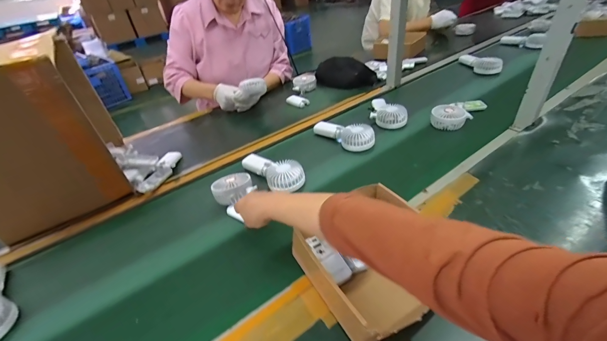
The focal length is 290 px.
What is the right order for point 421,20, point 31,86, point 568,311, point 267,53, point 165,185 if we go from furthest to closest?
point 421,20, point 267,53, point 165,185, point 31,86, point 568,311

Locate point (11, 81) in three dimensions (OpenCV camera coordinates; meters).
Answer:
(-0.518, -0.157, 0.509)

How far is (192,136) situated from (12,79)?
1.931 ft

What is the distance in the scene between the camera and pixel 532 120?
2.406 ft

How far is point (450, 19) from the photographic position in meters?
1.37

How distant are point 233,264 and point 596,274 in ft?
2.05

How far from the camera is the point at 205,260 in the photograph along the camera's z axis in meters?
0.66

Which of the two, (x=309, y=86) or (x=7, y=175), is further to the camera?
(x=309, y=86)

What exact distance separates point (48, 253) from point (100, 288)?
0.460 ft

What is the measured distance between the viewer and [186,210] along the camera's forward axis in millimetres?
683

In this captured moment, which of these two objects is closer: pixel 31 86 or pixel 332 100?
pixel 31 86

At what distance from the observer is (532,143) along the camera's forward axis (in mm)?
694

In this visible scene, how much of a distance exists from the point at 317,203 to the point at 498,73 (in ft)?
3.22

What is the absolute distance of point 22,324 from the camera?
0.49 m

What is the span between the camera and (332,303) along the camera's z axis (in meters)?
0.43

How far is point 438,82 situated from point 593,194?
2.370 ft

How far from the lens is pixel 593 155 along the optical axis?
25.42 inches

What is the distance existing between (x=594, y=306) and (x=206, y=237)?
653 millimetres

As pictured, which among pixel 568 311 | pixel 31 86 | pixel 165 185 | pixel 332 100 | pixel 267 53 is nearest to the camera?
pixel 568 311

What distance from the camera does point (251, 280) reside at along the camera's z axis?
0.68 meters

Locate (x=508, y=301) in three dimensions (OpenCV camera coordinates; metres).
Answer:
(0.149, 0.096, 0.209)

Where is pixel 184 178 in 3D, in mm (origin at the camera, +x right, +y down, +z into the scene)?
(-303, 21, 732)
